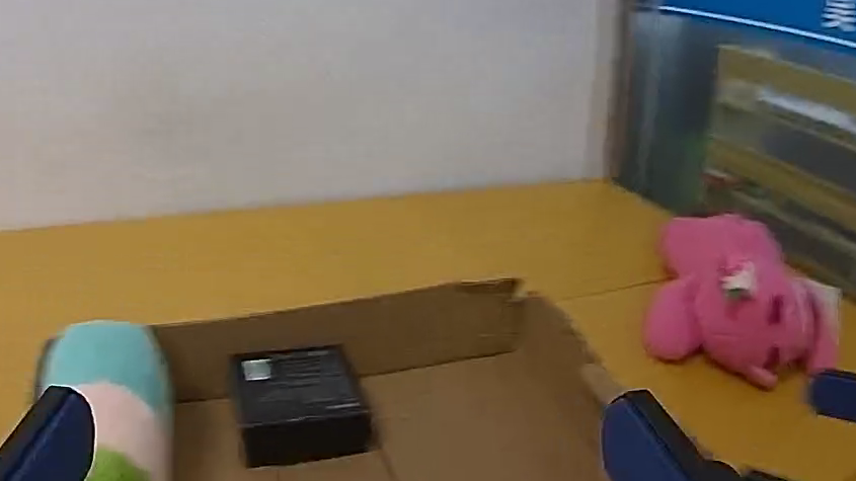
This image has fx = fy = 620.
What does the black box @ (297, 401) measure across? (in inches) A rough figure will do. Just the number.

4

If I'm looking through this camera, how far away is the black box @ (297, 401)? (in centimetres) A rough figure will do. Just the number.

46

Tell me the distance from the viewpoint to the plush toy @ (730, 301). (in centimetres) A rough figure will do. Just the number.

53

